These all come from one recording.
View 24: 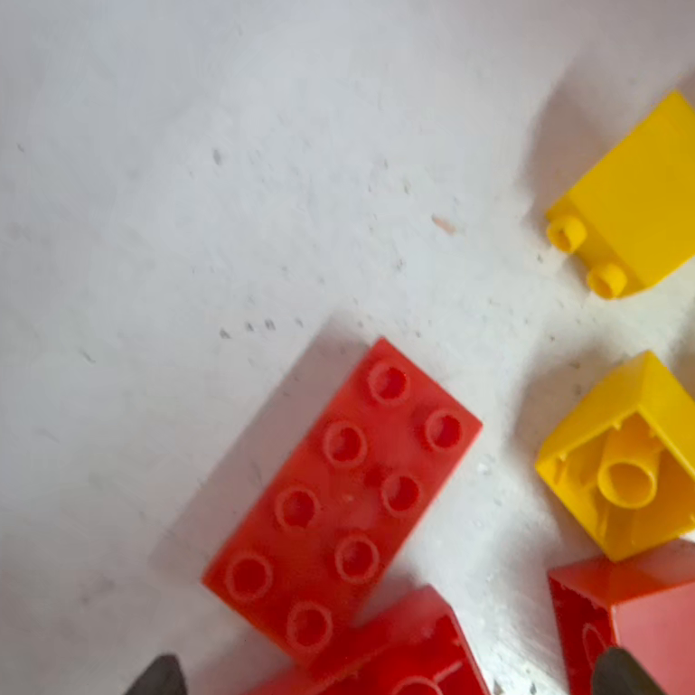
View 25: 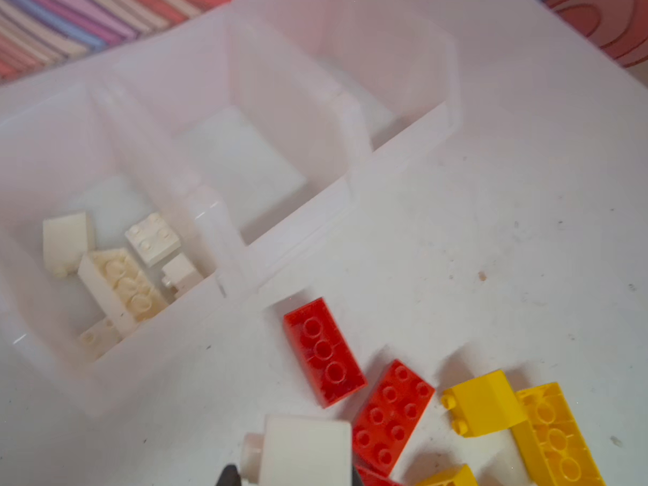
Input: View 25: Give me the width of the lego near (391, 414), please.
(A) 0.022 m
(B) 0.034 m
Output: B
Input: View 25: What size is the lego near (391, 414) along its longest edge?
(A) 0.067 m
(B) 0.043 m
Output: A
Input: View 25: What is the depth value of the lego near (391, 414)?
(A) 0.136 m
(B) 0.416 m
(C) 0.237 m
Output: C
